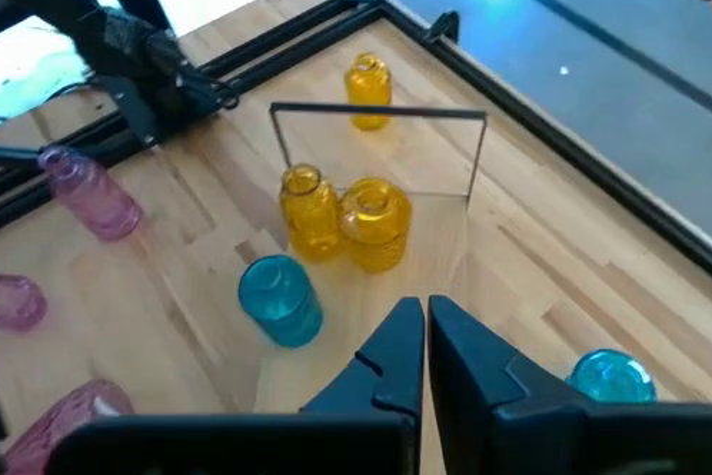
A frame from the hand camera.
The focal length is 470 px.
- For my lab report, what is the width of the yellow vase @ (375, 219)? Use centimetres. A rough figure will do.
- about 7 centimetres
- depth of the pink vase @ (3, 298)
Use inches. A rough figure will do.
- about 19 inches
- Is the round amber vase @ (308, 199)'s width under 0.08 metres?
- yes
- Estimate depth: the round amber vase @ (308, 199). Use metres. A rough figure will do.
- about 0.42 metres
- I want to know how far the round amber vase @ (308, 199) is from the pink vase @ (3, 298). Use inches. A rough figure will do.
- about 14 inches
